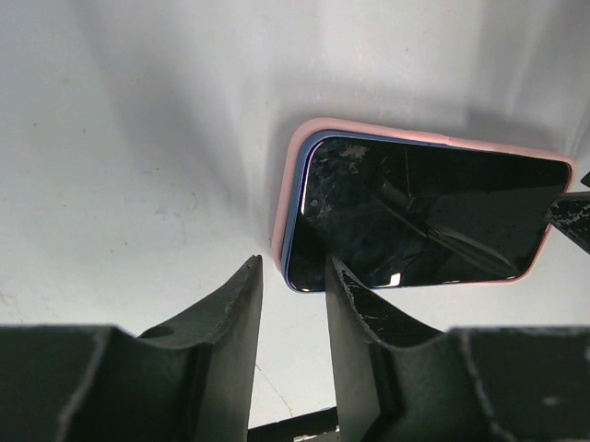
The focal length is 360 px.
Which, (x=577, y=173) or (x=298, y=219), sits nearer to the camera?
(x=298, y=219)

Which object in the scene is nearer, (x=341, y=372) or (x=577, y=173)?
(x=341, y=372)

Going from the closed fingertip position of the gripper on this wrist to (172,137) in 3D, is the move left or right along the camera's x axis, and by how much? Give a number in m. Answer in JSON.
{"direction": "left", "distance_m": 0.047}

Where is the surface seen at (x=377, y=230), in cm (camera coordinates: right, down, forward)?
(3.6, 0.3, 16.6)

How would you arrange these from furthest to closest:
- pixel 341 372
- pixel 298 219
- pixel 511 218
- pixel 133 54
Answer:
pixel 511 218, pixel 298 219, pixel 133 54, pixel 341 372

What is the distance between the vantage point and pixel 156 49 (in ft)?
0.417

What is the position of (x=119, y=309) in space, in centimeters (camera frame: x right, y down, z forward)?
(-8.3, 4.0, 16.6)

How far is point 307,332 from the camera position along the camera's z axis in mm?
197

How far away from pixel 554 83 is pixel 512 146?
3.5 centimetres

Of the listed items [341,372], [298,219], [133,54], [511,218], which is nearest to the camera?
[341,372]

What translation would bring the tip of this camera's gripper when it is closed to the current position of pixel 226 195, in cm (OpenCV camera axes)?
(-2.9, -3.0, 0.6)

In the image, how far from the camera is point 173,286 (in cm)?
16.7

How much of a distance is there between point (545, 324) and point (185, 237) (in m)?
0.243

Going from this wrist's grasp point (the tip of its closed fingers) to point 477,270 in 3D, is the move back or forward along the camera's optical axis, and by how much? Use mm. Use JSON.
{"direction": "forward", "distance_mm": 45}

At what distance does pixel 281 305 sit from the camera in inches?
7.30

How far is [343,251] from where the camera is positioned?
0.545 feet

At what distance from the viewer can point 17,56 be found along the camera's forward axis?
119 millimetres

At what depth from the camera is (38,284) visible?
0.152 metres

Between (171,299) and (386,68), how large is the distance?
0.141m

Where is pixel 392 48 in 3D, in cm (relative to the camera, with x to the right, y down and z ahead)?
(3.8, -7.1, 14.5)

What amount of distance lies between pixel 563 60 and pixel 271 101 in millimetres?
137

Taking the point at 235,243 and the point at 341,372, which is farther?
the point at 235,243

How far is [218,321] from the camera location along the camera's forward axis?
0.271 feet

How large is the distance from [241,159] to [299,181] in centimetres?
2.6

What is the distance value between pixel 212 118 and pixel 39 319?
0.390 feet

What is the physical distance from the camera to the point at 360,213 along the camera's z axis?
0.159 metres

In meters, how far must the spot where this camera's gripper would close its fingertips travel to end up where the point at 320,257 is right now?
0.020
